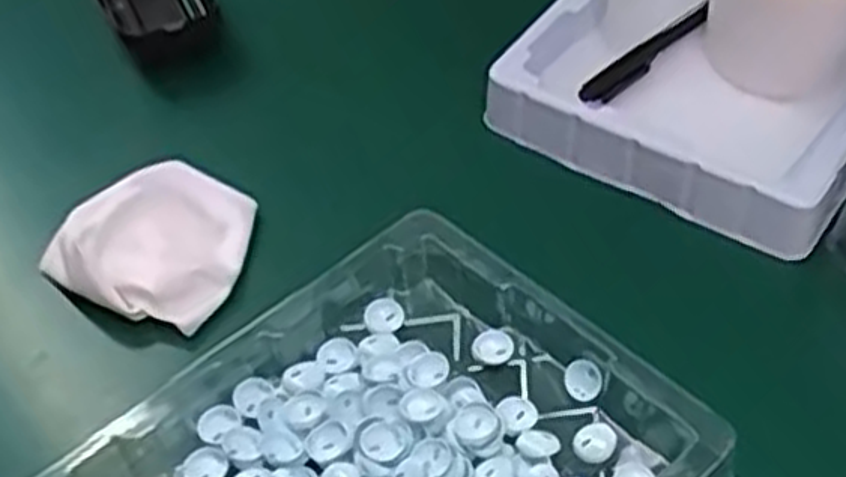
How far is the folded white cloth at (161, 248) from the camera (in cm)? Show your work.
Edge pixels: (73, 209), (234, 289)
Actual size ≈ 7.6 cm
Apparent size = √((234 − 73)² + (289 − 209)²) = 180 px
Focal length ≈ 1050 px
Distance from the camera = focal length × actual size / apparent size = 1050 × 7.6 / 180 = 44.3 cm
